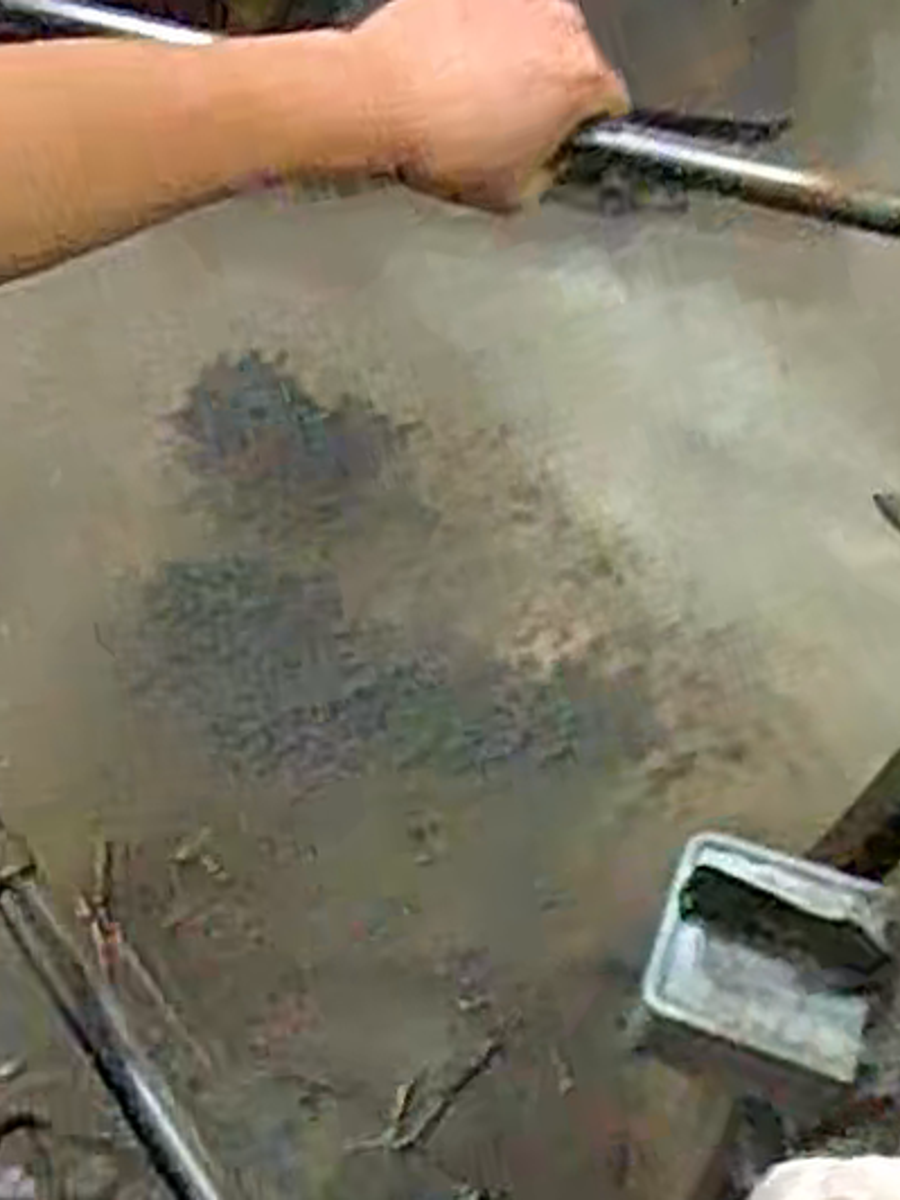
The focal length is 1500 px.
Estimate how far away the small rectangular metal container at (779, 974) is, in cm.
65.6
